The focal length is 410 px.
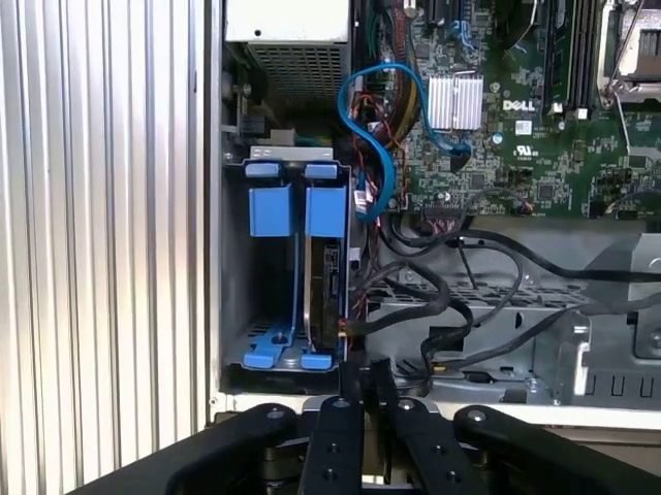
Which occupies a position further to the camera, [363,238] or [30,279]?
[30,279]

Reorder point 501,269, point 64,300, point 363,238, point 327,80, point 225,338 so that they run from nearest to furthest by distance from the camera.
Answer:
point 225,338
point 327,80
point 363,238
point 501,269
point 64,300

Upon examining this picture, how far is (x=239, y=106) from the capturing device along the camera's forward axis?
0.746ft

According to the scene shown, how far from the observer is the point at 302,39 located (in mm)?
203

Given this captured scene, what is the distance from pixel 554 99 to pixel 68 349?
487mm

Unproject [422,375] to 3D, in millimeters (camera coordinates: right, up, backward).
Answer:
(60, -79, -261)

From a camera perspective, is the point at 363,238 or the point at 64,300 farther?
the point at 64,300

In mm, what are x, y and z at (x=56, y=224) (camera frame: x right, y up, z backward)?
(-259, 27, -383)

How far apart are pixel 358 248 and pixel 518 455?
0.653ft

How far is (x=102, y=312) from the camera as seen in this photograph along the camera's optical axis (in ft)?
1.27

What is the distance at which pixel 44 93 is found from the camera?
37.2 centimetres

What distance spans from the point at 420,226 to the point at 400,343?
0.12 m

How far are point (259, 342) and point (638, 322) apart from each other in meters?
0.25

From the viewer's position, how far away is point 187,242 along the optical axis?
382 mm

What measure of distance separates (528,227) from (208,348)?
28.8 cm

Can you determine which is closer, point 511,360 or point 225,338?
point 225,338

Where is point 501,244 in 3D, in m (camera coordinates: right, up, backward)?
(0.151, 0.007, -0.359)

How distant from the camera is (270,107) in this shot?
26.6 centimetres

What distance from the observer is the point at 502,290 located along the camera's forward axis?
0.34 m

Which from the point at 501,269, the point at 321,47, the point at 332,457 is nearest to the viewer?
the point at 332,457

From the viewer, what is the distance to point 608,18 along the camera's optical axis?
32.7 centimetres

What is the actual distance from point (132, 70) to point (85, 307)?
22.6cm

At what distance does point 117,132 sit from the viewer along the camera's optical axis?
0.37 metres
